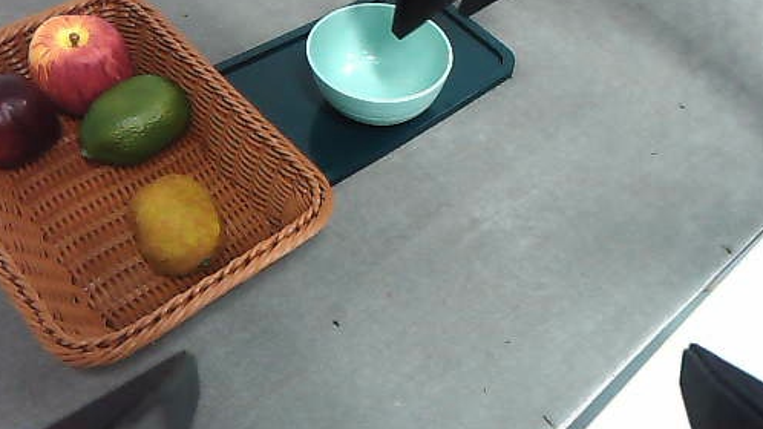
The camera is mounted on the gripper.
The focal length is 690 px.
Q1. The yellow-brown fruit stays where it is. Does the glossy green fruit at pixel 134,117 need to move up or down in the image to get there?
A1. down

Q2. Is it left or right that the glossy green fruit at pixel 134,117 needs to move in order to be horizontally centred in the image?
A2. right

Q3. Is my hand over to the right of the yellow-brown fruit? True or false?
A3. true

